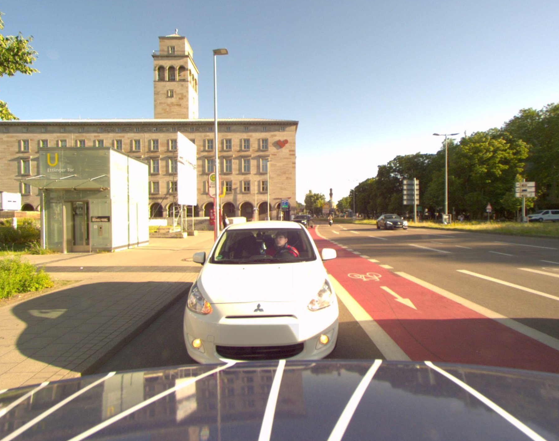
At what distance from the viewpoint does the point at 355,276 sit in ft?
24.6

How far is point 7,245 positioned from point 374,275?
54.8 ft

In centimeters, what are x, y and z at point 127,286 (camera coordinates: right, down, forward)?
(-351, 152, 662)

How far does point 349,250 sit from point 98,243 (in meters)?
10.5

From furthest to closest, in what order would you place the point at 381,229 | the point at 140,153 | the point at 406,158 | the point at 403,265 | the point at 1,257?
the point at 406,158
the point at 140,153
the point at 381,229
the point at 1,257
the point at 403,265

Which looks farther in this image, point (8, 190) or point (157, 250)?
point (8, 190)

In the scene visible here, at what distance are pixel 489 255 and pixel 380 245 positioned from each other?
189 inches

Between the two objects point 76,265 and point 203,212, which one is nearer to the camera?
point 76,265

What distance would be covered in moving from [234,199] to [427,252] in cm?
4743

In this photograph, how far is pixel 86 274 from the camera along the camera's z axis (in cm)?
778

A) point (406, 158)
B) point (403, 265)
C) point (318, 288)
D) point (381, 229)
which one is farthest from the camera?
point (406, 158)

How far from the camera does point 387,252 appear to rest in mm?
11685

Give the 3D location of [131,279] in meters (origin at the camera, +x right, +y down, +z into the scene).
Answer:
(-3.74, 1.49, 7.25)

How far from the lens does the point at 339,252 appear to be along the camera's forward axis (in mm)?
12163

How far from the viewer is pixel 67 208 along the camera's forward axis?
11.7 m

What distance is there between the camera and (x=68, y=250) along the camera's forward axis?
1173 cm

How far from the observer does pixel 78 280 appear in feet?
23.5

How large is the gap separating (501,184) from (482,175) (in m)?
3.70

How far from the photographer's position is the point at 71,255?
11771 millimetres

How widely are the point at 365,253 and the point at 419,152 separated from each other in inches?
2906

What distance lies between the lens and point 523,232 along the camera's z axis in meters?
16.0

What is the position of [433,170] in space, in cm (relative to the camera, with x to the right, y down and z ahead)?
(3927, -1278, 7158)
